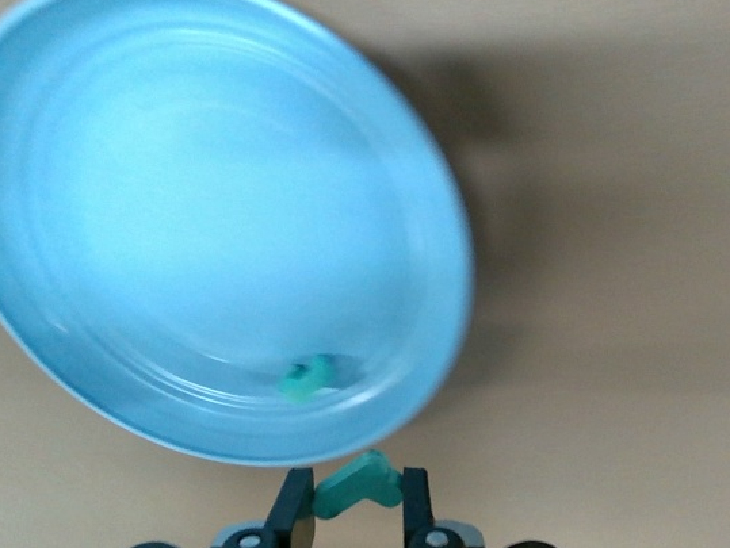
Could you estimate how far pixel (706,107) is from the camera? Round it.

0.17 m

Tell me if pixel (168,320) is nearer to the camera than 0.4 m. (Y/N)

Y

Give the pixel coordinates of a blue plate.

(114,401)

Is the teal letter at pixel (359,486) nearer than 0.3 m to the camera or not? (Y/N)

Y

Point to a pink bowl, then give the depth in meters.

I don't see the pink bowl anywhere in the frame.

